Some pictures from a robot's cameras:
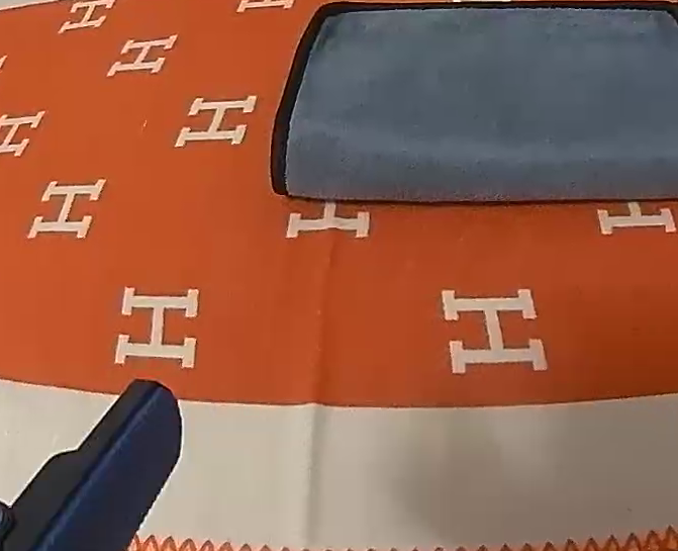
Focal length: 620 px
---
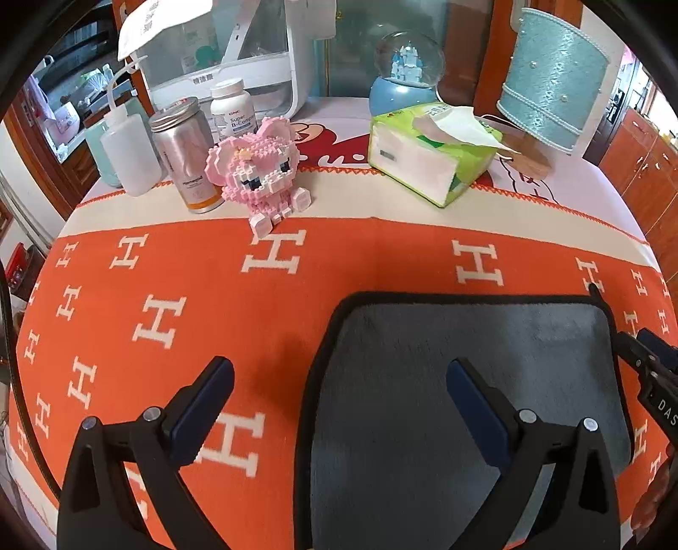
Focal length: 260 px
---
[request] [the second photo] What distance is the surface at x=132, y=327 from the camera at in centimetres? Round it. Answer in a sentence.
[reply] From where the picture was taken, the surface at x=132, y=327 is about 17 cm away.
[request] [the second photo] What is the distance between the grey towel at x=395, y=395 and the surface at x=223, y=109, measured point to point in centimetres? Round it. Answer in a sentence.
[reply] The actual distance between the grey towel at x=395, y=395 and the surface at x=223, y=109 is close to 32 cm.
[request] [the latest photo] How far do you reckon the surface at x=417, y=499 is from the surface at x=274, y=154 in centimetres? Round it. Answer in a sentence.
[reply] From the surface at x=417, y=499 to the surface at x=274, y=154 it is 26 cm.
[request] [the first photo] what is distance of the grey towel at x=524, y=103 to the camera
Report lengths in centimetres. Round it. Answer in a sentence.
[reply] Looking through the camera, the grey towel at x=524, y=103 is about 36 cm away.
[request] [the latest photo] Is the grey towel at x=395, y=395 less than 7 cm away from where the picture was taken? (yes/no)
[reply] No.
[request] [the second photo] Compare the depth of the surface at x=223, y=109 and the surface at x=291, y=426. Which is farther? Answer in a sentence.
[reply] Checking the surface at x=223, y=109 against the surface at x=291, y=426, the farther from the camera turns out to be the surface at x=223, y=109.
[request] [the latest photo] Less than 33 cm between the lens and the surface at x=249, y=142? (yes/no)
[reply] Yes.
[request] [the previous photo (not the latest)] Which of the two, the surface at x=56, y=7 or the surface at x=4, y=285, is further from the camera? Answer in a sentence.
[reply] When the surface at x=56, y=7 and the surface at x=4, y=285 are compared by camera distance, the farther is the surface at x=56, y=7.
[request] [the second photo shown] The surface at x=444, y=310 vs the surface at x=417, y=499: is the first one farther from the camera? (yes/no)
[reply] Yes.
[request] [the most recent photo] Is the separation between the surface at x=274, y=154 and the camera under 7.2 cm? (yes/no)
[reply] No.
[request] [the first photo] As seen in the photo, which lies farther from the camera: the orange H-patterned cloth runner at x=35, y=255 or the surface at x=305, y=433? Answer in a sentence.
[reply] Of the orange H-patterned cloth runner at x=35, y=255 and the surface at x=305, y=433, the more remote from the camera is the orange H-patterned cloth runner at x=35, y=255.
